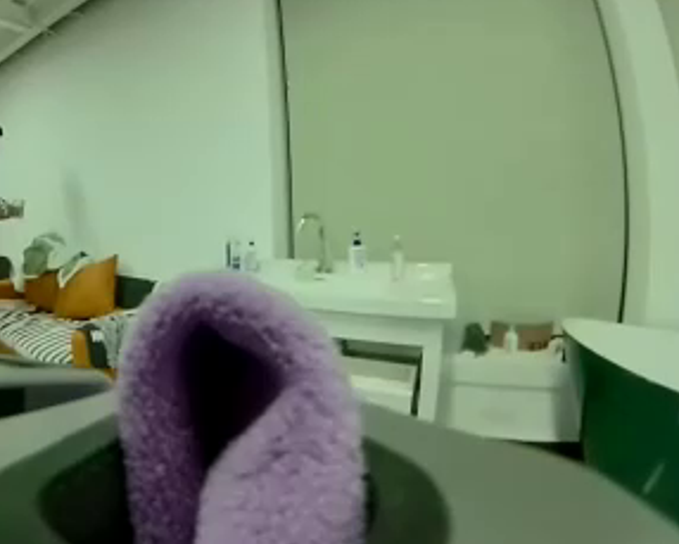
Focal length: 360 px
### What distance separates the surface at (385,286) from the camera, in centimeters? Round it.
131 cm

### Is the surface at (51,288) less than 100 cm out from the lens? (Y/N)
N

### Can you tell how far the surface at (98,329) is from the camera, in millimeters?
1315 mm

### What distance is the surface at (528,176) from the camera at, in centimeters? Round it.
154 cm

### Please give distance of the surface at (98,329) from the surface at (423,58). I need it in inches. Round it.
75 in

